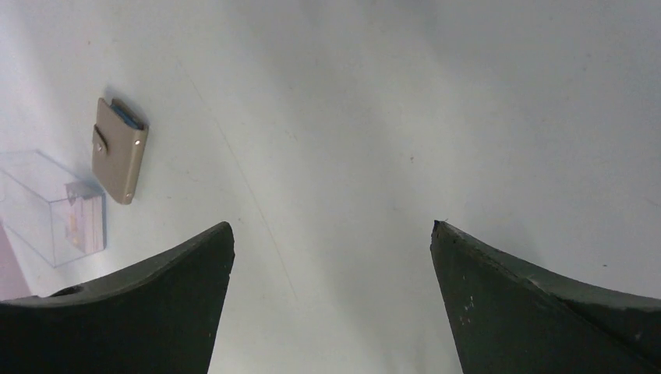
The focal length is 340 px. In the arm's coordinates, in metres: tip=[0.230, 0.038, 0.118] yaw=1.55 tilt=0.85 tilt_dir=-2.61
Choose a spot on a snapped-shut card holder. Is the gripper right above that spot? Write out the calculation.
Snapped-shut card holder: at (120, 130)
Where the gripper would land: (408, 188)
Error right in the image ≈ -0.324 m
Error up in the image ≈ 0.039 m
Image right, in the arm's axes = (cos(yaw), sin(yaw)) = (cos(1.55), sin(1.55)) = (0.021, 1.000)
Image up, in the arm's axes = (-sin(yaw), cos(yaw)) = (-1.000, 0.021)
Move = error right · image right + error up · image up = -0.324 · (0.021, 1.000) + 0.039 · (-1.000, 0.021) = (-0.046, -0.323) m
New position = tip + move = (0.230, 0.038) + (-0.046, -0.323) = (0.184, -0.285) m
Length of the move = √((-0.046)² + (-0.323)²) = 0.326 m
Lined up (within 0.02 m)? 0.326 ≥ 0.02, so no
